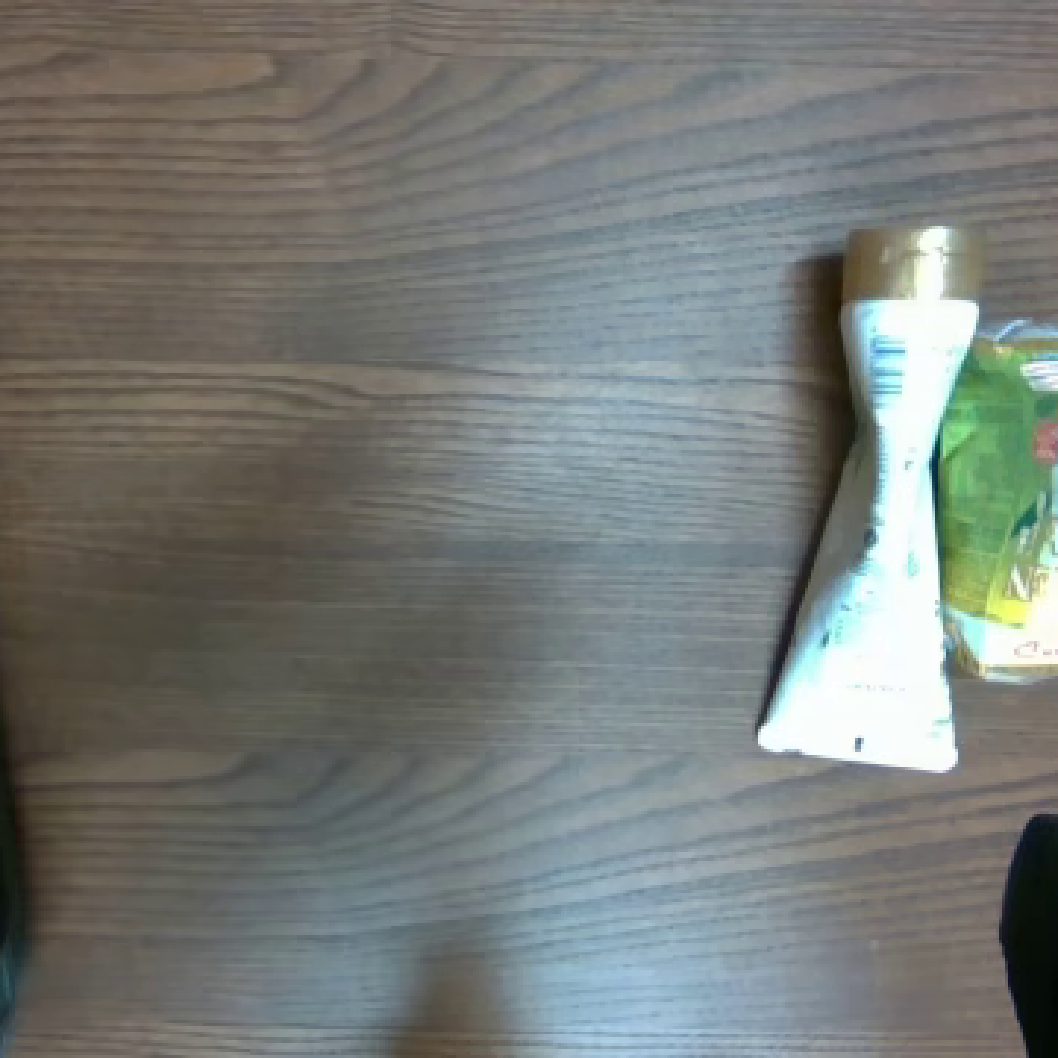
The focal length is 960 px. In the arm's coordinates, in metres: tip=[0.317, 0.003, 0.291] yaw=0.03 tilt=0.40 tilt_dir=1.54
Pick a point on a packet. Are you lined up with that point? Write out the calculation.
Packet: pixel (1044, 371)
Going straight down, the gripper lands at: (467, 572)
Gap right in the picture ≈ 0.202 m
Gap up in the picture ≈ 0.079 m
Picture right, in the arm's axes = (cos(yaw), sin(yaw)) = (cos(0.03), sin(0.03)) = (1.000, 0.030)
Picture up, in the arm's axes = (-sin(yaw), cos(yaw)) = (-0.030, 1.000)
Move = gap right · picture right + gap up · picture up = 0.202 · (1.000, 0.030) + 0.079 · (-0.030, 1.000) = (0.200, 0.085) m
Goal = tip + move = (0.317, 0.003) + (0.200, 0.085) = (0.517, 0.088) m
Distance to move = √(0.200² + 0.085²) = 0.217 m
Lined up (within 0.02 m)? 0.217 ≥ 0.02, so no
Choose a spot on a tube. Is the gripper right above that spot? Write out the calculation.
Tube: pixel (859, 695)
Going straight down, the gripper lands at: (467, 572)
Gap right in the picture ≈ 0.155 m
Gap up in the picture ≈ -0.045 m
Picture right, in the arm's axes = (cos(yaw), sin(yaw)) = (cos(0.03), sin(0.03)) = (1.000, 0.030)
Picture up, in the arm's axes = (-sin(yaw), cos(yaw)) = (-0.030, 1.000)
Move = gap right · picture right + gap up · picture up = 0.155 · (1.000, 0.030) + (-0.045) · (-0.030, 1.000) = (0.156, -0.040) m
Goal = tip + move = (0.317, 0.003) + (0.156, -0.040) = (0.473, -0.037) m
Distance to move = √(0.156² + (-0.040)²) = 0.161 m
Lined up (within 0.02 m)? 0.161 ≥ 0.02, so no
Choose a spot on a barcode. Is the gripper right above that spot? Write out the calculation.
Barcode: pixel (886, 348)
Going straight down, the gripper lands at: (467, 572)
Gap right in the picture ≈ 0.148 m
Gap up in the picture ≈ 0.087 m
Picture right, in the arm's axes = (cos(yaw), sin(yaw)) = (cos(0.03), sin(0.03)) = (1.000, 0.030)
Picture up, in the arm's axes = (-sin(yaw), cos(yaw)) = (-0.030, 1.000)
Move = gap right · picture right + gap up · picture up = 0.148 · (1.000, 0.030) + 0.087 · (-0.030, 1.000) = (0.145, 0.091) m
Goal = tip + move = (0.317, 0.003) + (0.145, 0.091) = (0.462, 0.094) m
Distance to move = √(0.145² + 0.091²) = 0.171 m
Lined up (within 0.02 m)? 0.171 ≥ 0.02, so no
